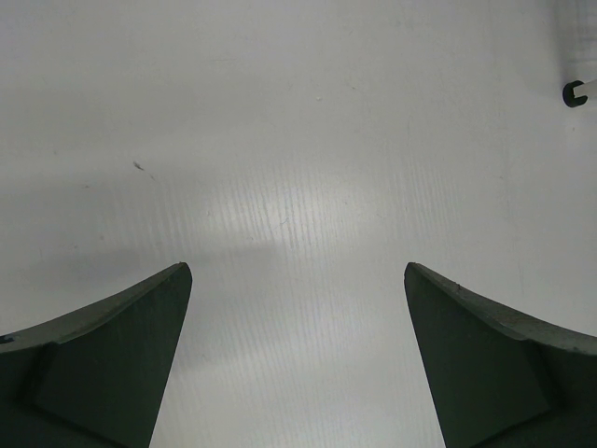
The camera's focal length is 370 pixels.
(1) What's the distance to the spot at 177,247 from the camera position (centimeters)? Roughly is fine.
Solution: 24
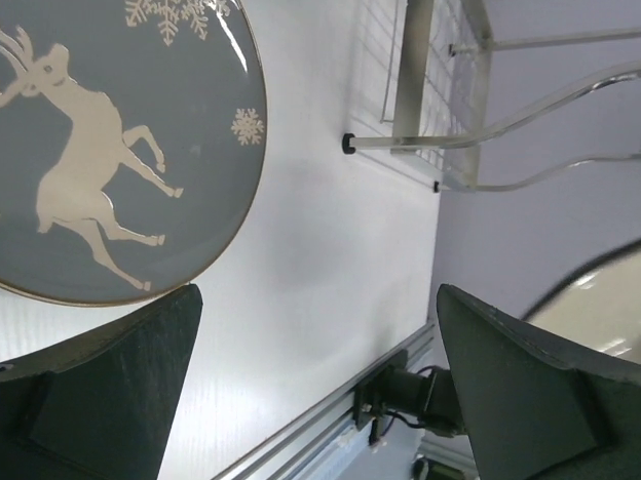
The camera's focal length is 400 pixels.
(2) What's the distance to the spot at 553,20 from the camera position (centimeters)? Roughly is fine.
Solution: 75
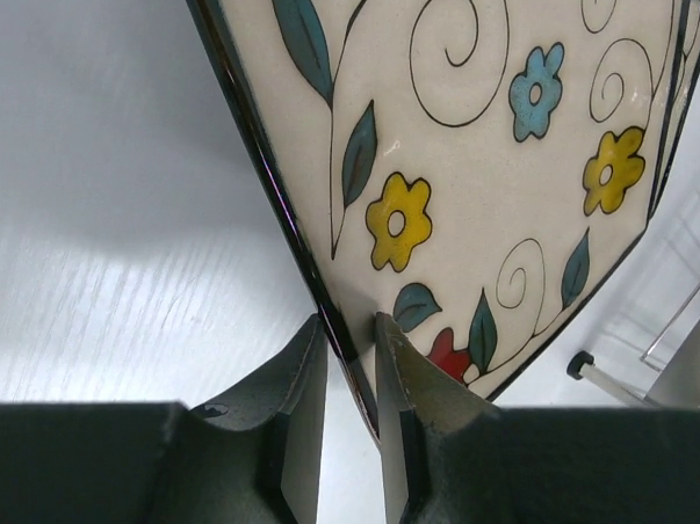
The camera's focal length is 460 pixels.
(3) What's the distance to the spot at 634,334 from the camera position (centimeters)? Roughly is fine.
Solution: 39
